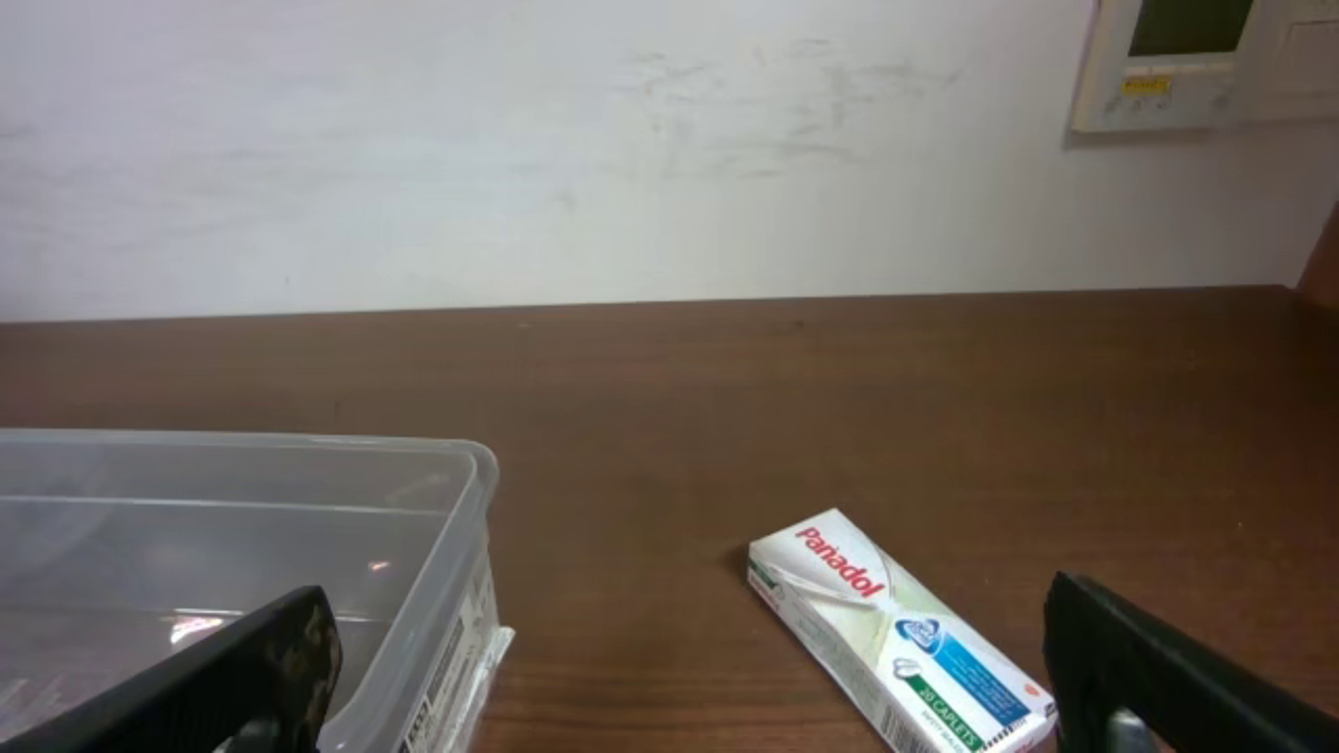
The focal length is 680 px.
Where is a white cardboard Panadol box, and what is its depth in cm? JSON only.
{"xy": [942, 693], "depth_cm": 23.7}
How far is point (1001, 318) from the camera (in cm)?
57.1
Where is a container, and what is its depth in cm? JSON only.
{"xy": [170, 526], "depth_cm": 29.1}
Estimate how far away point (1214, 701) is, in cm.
6.1
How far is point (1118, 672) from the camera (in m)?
0.07
